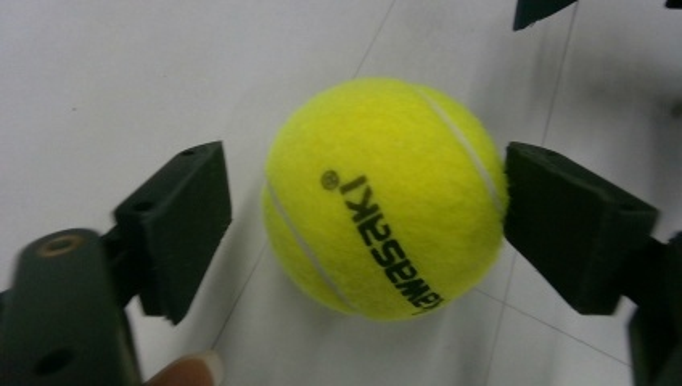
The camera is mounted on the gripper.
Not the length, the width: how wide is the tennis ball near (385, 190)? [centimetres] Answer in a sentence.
Side to side, the width of the tennis ball near (385, 190) is about 5.7 centimetres.

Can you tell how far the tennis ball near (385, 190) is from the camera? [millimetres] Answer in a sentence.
Measured from the camera, the tennis ball near (385, 190) is 80 millimetres away.

